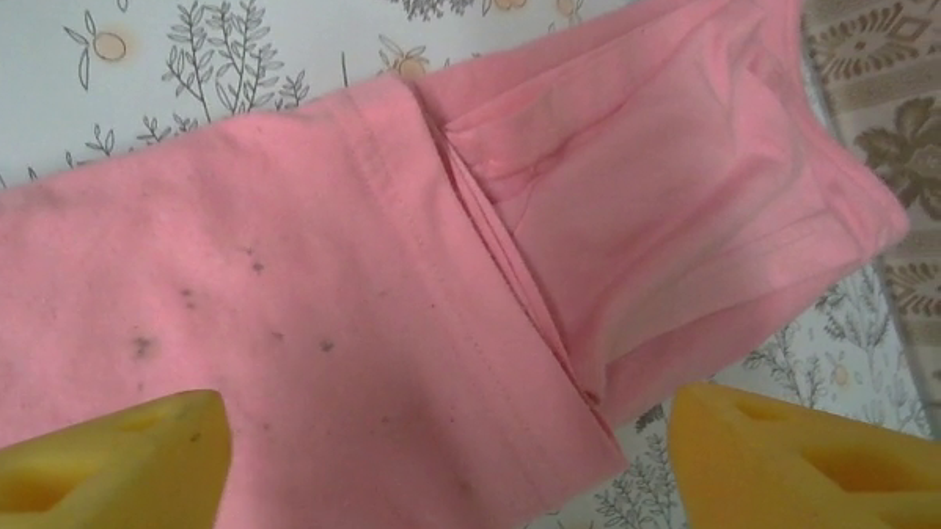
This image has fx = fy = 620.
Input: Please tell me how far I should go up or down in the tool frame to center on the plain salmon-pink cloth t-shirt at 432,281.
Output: Down: 3 centimeters.
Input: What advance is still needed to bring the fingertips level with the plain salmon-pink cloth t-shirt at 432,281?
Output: 8 centimeters.
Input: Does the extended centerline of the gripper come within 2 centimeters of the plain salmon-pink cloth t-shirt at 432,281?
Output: No.
